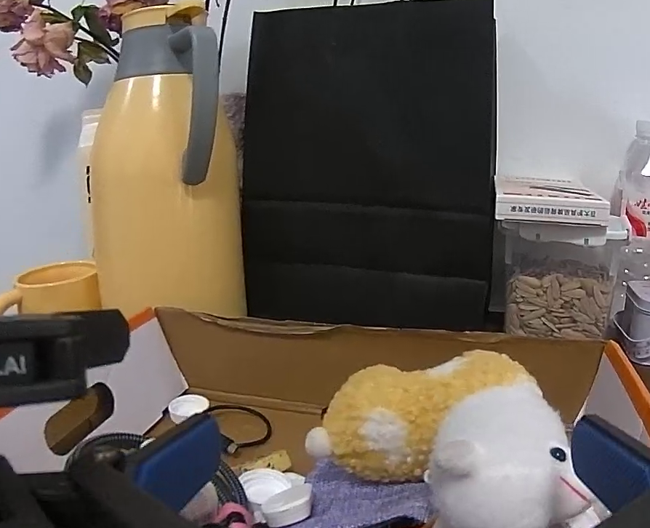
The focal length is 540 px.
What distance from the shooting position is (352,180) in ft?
1.695

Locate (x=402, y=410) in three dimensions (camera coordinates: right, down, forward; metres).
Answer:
(0.033, 0.065, 0.231)

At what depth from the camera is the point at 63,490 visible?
0.082 meters

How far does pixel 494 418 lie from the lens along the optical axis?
0.588ft

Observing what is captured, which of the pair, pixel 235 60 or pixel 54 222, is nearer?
pixel 235 60

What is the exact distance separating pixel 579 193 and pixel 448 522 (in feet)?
1.220

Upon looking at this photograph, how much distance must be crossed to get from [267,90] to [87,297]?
26.8cm

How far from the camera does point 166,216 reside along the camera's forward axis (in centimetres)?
42.9

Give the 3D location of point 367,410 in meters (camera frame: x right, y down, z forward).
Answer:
(0.018, 0.066, 0.236)

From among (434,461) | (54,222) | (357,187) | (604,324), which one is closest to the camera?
(434,461)

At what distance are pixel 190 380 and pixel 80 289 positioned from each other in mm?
158

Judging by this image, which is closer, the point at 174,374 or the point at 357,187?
the point at 174,374

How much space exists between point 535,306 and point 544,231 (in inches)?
2.92

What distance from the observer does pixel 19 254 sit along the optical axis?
870 mm

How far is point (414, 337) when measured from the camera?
34.1cm

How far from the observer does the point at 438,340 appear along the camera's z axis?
337 mm

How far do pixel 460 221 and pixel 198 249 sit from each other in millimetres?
233

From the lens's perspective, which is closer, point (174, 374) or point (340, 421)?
point (340, 421)

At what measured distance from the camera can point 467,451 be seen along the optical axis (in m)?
0.166

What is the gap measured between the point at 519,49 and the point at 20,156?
795mm

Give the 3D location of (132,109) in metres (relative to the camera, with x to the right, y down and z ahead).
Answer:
(-0.163, -0.129, 0.421)

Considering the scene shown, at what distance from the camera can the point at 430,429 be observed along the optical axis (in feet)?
0.727

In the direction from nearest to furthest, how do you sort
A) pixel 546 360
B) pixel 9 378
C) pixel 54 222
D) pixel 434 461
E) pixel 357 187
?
pixel 9 378
pixel 434 461
pixel 546 360
pixel 357 187
pixel 54 222
